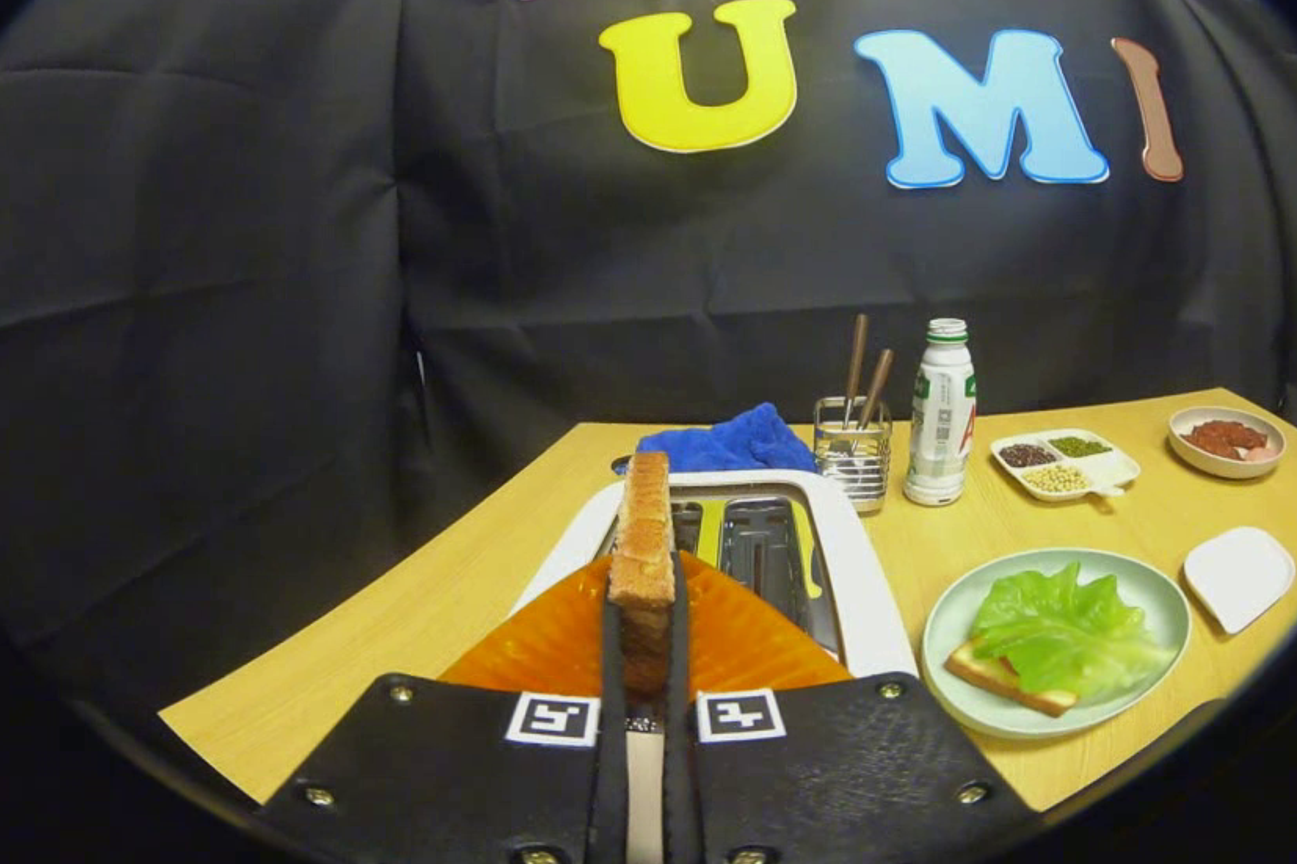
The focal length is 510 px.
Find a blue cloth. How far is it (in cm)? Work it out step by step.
Pixel: (739, 444)
Edges: (640, 439), (797, 437)
Apparent size = sqrt((797 - 640)**2 + (439 - 437)**2) = 157 px
Physical size ~ 16.1 cm
Depth = focal length * physical size / apparent size = 510 * 16.1 / 157 = 52.3 cm
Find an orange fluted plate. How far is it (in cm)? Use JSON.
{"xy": [573, 645], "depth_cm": 8.9}
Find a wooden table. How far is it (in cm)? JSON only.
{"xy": [416, 606], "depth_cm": 33.5}
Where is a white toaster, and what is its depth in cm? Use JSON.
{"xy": [866, 596], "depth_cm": 12.9}
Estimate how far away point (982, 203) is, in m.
0.580
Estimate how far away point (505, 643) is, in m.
0.088
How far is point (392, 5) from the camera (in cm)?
71.8
